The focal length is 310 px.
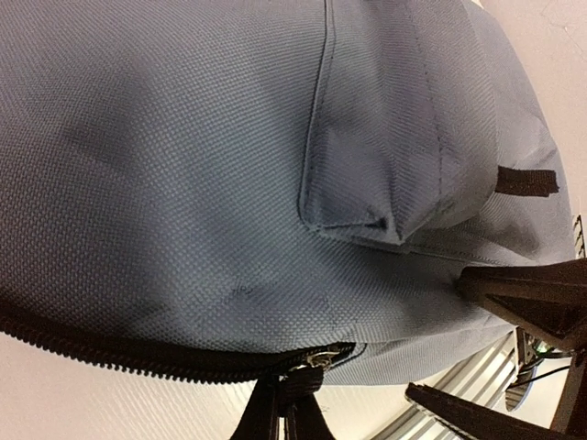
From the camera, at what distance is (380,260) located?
0.112 metres

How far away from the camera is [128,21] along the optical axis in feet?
0.317

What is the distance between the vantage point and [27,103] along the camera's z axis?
7.9 cm

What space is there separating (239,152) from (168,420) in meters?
0.161

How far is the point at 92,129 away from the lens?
8.6 centimetres

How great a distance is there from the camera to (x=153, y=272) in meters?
0.083

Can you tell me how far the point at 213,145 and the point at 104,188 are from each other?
0.124 feet

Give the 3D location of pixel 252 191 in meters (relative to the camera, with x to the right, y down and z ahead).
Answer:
(-0.011, -0.008, 0.101)

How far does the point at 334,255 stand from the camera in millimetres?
106

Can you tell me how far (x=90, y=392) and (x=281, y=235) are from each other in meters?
0.150

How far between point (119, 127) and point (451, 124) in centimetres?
12.3

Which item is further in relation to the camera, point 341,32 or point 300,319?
point 341,32

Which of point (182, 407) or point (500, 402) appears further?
point (500, 402)

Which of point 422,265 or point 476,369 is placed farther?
point 476,369

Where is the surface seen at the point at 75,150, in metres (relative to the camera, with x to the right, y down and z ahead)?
(-0.067, -0.020, 0.083)

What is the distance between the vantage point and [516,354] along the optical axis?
0.280m

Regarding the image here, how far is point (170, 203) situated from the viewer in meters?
0.089
